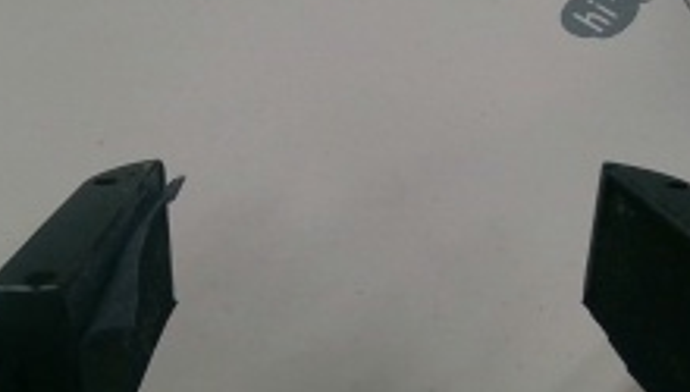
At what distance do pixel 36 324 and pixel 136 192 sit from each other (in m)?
0.026

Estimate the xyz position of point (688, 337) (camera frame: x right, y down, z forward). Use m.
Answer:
(0.040, 0.016, 0.081)

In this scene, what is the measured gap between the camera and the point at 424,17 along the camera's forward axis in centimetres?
20.6

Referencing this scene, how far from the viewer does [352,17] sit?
0.669ft

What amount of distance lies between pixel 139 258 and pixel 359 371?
0.258 ft

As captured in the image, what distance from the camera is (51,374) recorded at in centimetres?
6.9

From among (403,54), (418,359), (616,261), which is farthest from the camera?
(403,54)

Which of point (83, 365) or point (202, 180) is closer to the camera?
point (83, 365)

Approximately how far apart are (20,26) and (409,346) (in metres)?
0.141

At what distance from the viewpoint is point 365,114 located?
0.186m

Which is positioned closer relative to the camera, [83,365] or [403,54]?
[83,365]

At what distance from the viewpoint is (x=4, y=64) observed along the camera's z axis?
18.5 cm

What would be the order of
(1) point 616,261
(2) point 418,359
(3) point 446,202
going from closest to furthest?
(1) point 616,261
(2) point 418,359
(3) point 446,202

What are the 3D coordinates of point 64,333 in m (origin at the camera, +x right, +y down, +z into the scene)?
(-0.028, 0.014, 0.067)

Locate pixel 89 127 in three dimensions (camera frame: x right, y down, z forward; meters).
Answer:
(-0.068, -0.018, 0.177)

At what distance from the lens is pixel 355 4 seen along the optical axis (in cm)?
20.6

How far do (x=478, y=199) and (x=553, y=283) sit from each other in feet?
0.090

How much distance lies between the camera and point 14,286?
0.066 m

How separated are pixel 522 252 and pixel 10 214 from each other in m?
0.125

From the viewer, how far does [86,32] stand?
0.633ft

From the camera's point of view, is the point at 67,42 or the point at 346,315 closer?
the point at 346,315

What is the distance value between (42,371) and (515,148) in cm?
14.2

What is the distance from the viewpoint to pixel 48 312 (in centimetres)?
6.7
